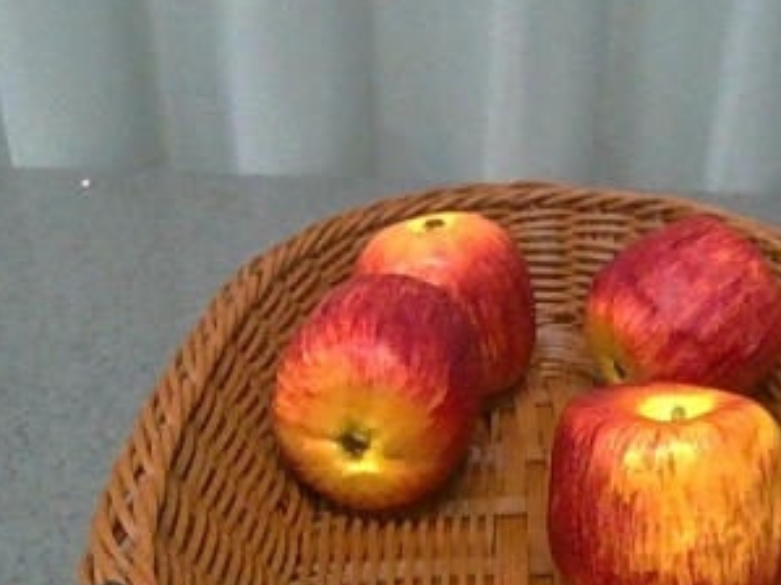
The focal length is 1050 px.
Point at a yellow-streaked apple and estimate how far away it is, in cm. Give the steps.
Pixel: (377, 393)
Edge pixels: (377, 275), (377, 507)
Size in the image = 507 - 275 = 232 px
Physical size ~ 7.4 cm
Depth = focal length * physical size / size in the image = 1050 * 7.4 / 232 = 33.5 cm
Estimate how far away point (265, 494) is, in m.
0.325
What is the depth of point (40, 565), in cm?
33.5
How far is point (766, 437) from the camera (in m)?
0.272
